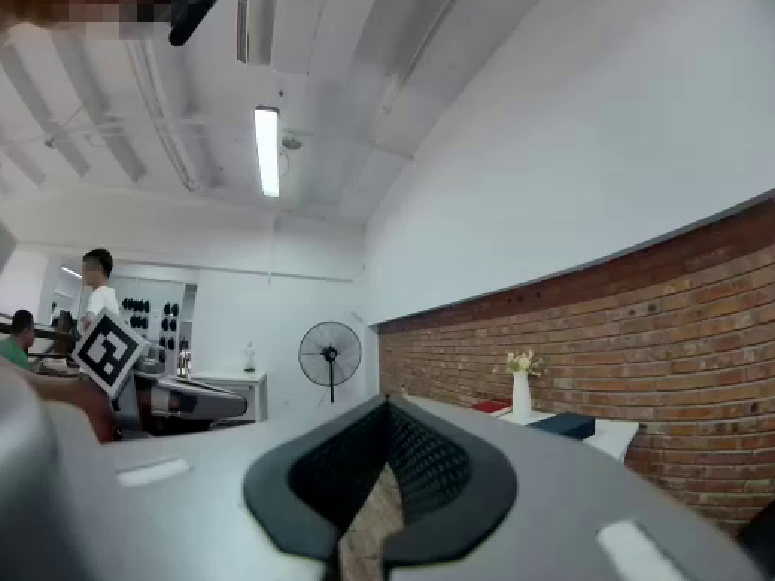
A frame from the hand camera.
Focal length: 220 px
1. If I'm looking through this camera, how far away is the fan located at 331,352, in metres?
2.667 metres
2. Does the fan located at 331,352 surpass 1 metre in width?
no
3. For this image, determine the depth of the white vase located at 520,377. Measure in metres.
0.987 metres
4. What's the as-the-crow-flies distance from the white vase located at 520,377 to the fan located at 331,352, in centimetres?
220.8 centimetres
